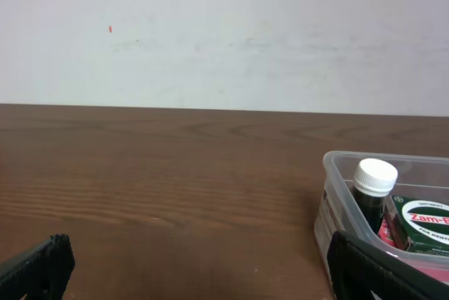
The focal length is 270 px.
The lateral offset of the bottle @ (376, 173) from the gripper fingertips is 5.9 inches to the right.
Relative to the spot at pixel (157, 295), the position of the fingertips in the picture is higher.
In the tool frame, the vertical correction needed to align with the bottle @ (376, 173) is 1.6 inches down.
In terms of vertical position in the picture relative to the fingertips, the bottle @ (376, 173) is further up.
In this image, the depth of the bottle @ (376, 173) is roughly 8.7 inches.
